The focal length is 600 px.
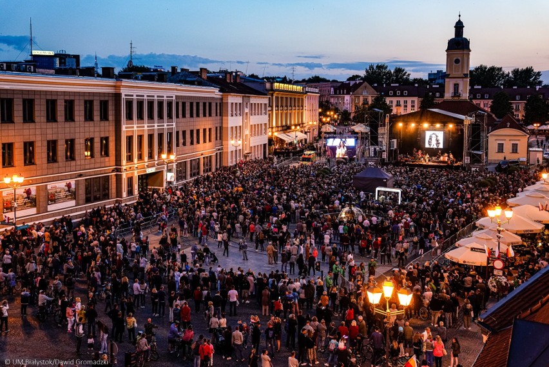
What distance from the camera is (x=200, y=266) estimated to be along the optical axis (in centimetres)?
2373

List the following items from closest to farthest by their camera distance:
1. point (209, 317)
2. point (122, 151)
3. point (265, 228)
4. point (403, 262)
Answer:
point (209, 317) → point (403, 262) → point (265, 228) → point (122, 151)

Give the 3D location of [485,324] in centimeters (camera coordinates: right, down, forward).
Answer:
(395, 263, 1125)

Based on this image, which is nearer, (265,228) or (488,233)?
(488,233)

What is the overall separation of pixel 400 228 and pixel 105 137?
21034 millimetres

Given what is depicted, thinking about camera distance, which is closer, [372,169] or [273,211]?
[273,211]

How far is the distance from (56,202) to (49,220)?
4.13 feet

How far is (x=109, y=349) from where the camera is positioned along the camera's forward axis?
17062 millimetres

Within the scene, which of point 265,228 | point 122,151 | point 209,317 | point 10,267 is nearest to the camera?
point 209,317

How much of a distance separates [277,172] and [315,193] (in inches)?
437

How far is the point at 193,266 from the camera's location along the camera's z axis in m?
26.5

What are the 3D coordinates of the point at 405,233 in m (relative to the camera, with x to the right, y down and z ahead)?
(7.20, 2.76, 33.00)

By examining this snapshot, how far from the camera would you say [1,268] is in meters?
23.0

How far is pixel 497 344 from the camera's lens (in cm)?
1046

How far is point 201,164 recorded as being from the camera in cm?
5800

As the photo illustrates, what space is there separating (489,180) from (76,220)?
99.5 feet

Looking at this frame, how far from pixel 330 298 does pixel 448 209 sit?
15.7 m

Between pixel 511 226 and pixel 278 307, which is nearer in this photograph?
pixel 278 307

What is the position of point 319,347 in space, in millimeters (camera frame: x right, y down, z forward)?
(1401, 5121, 18797)

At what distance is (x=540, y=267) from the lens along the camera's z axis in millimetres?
22812

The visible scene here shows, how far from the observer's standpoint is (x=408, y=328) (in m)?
17.8

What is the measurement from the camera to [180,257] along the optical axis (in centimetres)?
2748

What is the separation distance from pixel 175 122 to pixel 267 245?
21895 mm
